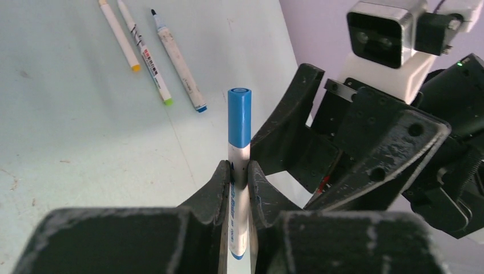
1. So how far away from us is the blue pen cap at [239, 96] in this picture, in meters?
about 0.122 meters
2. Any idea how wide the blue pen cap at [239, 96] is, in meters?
about 0.012 meters
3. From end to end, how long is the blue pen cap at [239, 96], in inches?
about 1.2 inches
